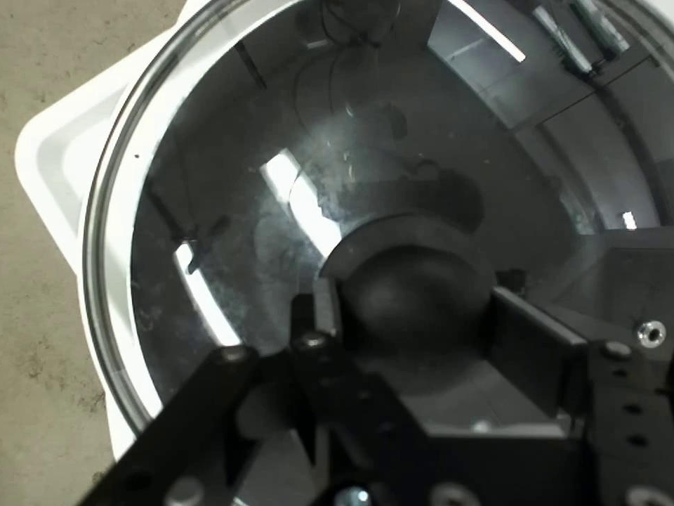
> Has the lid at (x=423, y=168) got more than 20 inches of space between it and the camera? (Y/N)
N
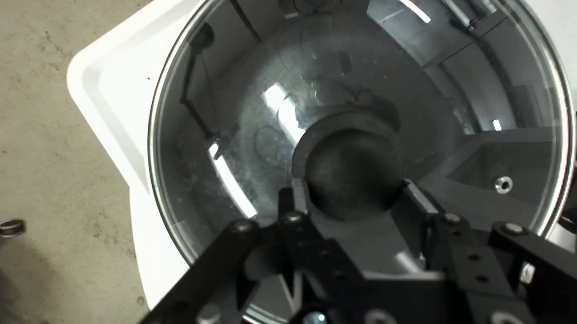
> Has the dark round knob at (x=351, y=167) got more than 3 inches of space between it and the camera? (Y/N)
Y
